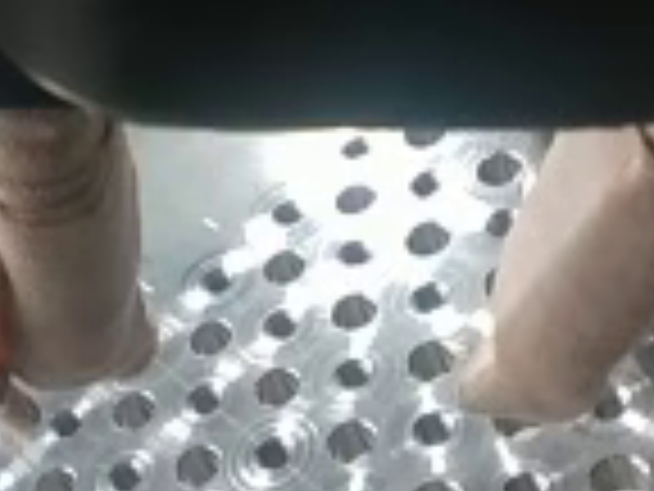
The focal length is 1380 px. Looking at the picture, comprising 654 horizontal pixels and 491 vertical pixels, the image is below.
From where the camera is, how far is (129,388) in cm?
25.8

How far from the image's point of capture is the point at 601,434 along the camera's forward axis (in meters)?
0.219

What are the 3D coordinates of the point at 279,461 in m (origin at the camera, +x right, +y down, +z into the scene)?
(-0.008, 0.037, 0.235)

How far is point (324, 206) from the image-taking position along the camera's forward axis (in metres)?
0.272

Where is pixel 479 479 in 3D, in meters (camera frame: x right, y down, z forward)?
(0.024, 0.037, 0.221)

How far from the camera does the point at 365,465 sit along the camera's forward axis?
9.03 inches

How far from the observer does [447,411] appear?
23.1cm

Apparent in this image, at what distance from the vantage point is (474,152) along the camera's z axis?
0.878ft

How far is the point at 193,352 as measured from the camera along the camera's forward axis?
258 millimetres

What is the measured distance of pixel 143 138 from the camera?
12.00 inches

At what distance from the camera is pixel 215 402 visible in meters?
0.249

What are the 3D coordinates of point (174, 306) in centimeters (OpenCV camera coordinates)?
(-3.0, 1.2, 26.7)
